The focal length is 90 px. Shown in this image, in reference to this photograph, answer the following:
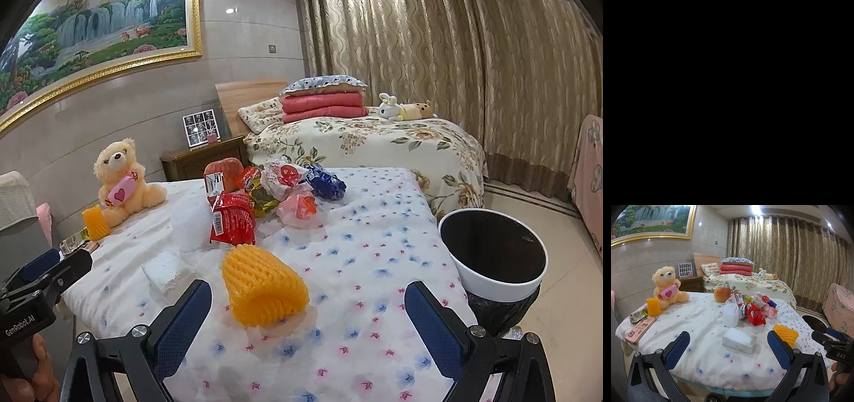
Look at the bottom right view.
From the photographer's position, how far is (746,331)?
266 mm

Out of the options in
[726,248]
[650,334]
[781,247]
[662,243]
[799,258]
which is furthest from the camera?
[726,248]

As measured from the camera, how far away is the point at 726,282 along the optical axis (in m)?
1.33

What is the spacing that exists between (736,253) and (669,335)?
2512 mm

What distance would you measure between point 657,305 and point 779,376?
46.0cm

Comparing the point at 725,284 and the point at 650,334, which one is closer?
the point at 650,334

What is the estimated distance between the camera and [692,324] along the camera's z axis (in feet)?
0.92

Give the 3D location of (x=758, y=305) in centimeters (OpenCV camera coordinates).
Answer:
(12.3, 0.5, 37.0)

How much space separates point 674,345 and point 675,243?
1.74m

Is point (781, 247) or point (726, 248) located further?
point (726, 248)

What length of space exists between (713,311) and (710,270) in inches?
57.35

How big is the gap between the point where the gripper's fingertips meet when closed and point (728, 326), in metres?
0.16

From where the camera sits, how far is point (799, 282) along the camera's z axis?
160.5 centimetres

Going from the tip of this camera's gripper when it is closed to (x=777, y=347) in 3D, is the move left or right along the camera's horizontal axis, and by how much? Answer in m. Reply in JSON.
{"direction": "right", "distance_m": 0.051}

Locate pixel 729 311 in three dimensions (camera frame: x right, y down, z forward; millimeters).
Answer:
(5, 22, 286)

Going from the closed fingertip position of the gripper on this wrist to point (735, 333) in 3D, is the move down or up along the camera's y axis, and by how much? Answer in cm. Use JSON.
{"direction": "down", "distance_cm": 3.6}

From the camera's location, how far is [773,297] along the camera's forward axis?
39.72 inches

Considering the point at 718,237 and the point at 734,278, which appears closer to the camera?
the point at 734,278

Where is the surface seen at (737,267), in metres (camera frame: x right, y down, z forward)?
(0.159, -0.617, 1.482)

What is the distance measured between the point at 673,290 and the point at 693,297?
0.17 m

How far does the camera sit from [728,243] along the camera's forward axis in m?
2.25

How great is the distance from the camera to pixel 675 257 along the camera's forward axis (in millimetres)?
1266

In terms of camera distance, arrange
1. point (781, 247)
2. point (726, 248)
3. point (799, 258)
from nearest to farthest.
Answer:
point (799, 258) → point (781, 247) → point (726, 248)

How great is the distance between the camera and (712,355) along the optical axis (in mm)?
188

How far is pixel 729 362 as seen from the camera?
0.564 ft

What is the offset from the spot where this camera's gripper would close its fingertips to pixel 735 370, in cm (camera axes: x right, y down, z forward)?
(1.5, 9.9, 2.4)

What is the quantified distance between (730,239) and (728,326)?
2671 mm
